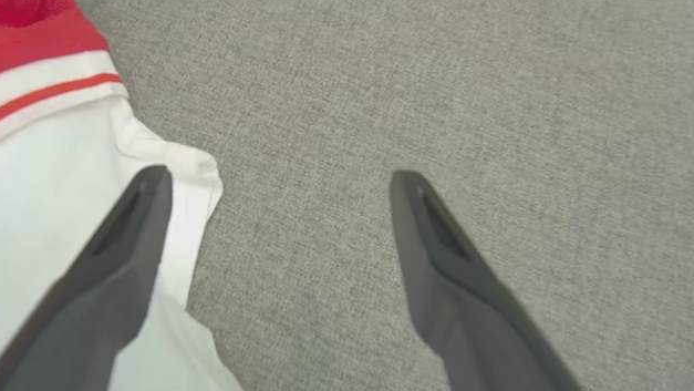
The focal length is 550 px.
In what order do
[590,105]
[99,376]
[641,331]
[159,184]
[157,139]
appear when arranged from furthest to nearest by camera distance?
[590,105] > [641,331] > [157,139] > [159,184] > [99,376]

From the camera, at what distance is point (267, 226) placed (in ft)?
0.59

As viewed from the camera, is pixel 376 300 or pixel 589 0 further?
pixel 589 0

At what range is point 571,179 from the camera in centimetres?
21.4

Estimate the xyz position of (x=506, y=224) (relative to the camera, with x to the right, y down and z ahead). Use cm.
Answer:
(5.4, 0.9, 20.0)

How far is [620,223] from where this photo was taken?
212mm

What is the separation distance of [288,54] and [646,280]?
14.8 centimetres

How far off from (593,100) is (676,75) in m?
0.05

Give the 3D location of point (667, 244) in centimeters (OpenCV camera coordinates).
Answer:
(11.2, 1.6, 21.3)

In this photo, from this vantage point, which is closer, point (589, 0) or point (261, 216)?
point (261, 216)

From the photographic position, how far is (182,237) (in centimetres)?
16.7

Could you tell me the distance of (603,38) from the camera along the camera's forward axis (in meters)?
0.25

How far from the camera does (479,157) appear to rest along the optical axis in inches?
8.20

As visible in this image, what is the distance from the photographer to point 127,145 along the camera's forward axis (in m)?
0.17

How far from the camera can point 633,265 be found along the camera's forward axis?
20.6cm

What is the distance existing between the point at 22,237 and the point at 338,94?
12.1cm

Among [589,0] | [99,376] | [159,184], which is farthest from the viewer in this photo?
[589,0]

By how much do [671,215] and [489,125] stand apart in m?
0.07

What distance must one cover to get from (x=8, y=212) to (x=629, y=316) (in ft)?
0.63

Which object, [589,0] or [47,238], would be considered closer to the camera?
[47,238]

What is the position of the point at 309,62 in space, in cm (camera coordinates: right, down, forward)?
(-1.4, -5.1, 20.7)

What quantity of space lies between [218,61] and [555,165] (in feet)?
0.43

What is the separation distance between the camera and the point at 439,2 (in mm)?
236
